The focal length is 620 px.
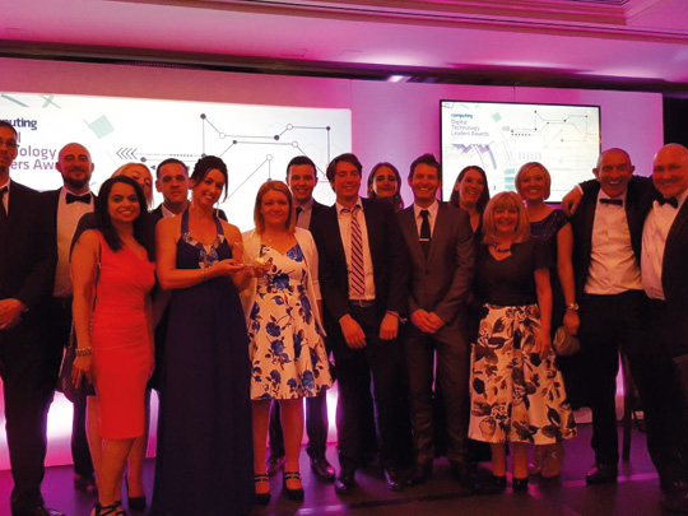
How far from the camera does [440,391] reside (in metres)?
4.01

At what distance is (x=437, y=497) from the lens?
365 cm

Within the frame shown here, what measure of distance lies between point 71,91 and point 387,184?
8.72 ft

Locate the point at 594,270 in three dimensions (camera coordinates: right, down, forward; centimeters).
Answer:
(152, 8, 375)

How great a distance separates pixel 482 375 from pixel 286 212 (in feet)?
4.81

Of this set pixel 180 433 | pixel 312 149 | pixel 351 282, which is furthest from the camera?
pixel 312 149

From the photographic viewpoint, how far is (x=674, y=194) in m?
3.43

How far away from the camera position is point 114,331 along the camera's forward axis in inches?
120

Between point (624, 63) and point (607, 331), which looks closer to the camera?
point (607, 331)

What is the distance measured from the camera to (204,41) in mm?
4993

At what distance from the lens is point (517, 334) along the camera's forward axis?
3570 millimetres

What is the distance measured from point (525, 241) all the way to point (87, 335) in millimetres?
2433

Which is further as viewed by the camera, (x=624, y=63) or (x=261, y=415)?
(x=624, y=63)

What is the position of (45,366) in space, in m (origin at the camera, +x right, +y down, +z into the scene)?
(-1.67, 0.60, 3.51)

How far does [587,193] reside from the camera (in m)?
3.86

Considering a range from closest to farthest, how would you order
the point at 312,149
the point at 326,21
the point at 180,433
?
1. the point at 180,433
2. the point at 326,21
3. the point at 312,149

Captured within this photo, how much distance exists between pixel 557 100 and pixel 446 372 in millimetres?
3435

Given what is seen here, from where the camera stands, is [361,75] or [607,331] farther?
[361,75]

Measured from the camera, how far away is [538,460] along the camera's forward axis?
3.99 m

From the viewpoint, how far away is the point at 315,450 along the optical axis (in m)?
4.20

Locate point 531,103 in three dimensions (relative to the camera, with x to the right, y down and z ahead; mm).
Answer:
(1773, -1454, 5832)

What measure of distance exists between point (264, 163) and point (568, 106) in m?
2.95

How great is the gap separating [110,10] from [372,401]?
321 centimetres
